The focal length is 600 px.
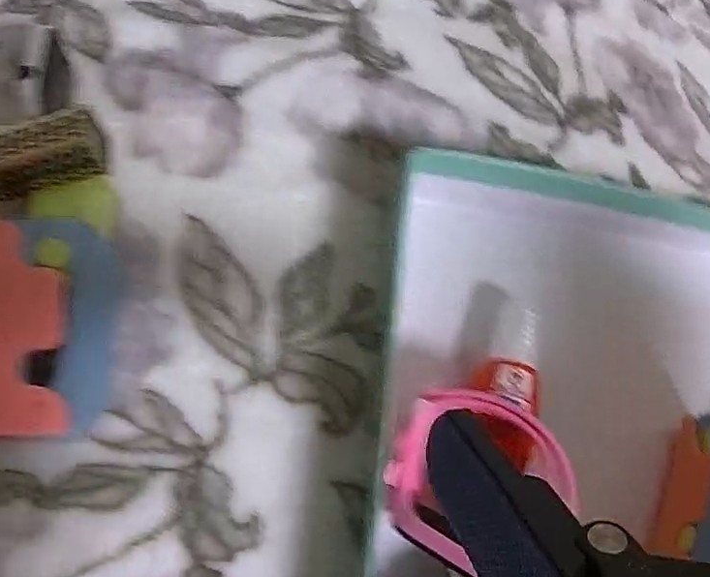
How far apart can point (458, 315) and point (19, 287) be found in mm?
147

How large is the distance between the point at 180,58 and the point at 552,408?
19.5 cm

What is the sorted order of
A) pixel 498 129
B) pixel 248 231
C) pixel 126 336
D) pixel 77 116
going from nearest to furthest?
1. pixel 77 116
2. pixel 126 336
3. pixel 248 231
4. pixel 498 129

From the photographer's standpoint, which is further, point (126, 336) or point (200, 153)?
point (200, 153)

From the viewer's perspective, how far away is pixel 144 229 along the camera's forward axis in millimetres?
193

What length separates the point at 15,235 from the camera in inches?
6.42

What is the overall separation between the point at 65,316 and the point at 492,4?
24.2 cm

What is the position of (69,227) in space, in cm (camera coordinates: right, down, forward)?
(-8.9, -1.9, 17.0)

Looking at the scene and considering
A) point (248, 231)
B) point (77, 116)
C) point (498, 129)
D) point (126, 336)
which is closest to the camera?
point (77, 116)

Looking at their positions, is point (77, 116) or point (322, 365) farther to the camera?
point (322, 365)

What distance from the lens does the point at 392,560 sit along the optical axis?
180 mm

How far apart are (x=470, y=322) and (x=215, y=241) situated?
94 millimetres

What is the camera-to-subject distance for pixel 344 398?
0.638 feet

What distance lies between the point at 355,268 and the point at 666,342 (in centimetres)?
14.3

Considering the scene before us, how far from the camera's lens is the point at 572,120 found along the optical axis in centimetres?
25.8

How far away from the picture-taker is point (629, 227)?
0.774ft

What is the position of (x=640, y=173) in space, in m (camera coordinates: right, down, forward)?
(0.141, -0.051, 0.261)

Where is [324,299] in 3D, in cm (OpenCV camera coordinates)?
(-1.0, 0.4, 20.2)

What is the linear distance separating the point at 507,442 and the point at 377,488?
49 mm

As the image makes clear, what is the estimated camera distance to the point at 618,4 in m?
0.30

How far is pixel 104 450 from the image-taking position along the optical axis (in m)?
0.17

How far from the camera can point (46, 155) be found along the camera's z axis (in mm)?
161
